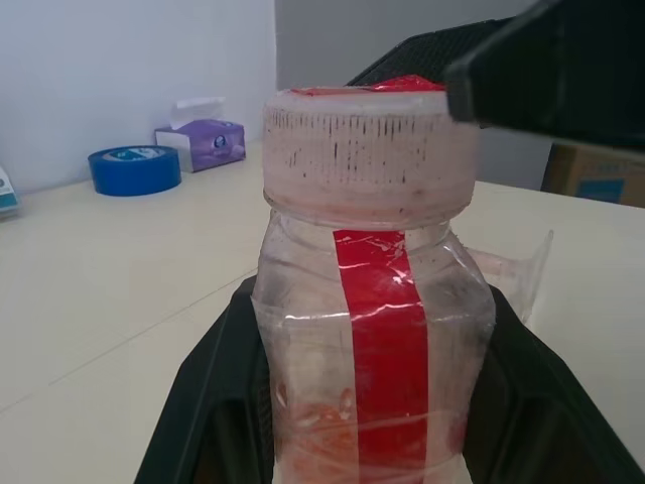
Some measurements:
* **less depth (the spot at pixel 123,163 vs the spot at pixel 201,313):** the spot at pixel 201,313
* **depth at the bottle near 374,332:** 0.06 m
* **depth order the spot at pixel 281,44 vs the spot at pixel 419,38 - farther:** the spot at pixel 281,44
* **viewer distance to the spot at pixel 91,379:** 0.23 m
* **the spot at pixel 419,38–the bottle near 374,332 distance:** 0.06 m
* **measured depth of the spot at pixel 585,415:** 0.06 m
